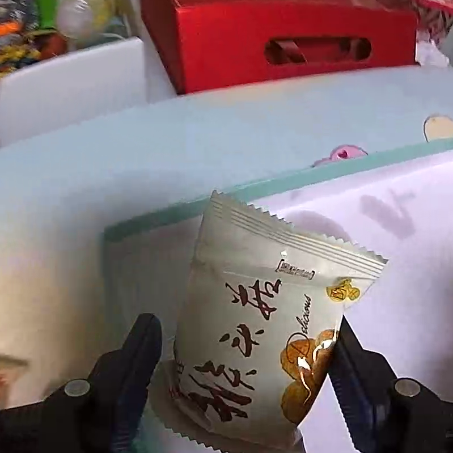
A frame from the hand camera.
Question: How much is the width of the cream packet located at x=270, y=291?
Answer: 2 inches.

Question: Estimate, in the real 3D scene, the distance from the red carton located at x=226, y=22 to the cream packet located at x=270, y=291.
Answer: 12 inches.

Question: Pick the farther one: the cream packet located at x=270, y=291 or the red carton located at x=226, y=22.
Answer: The red carton.

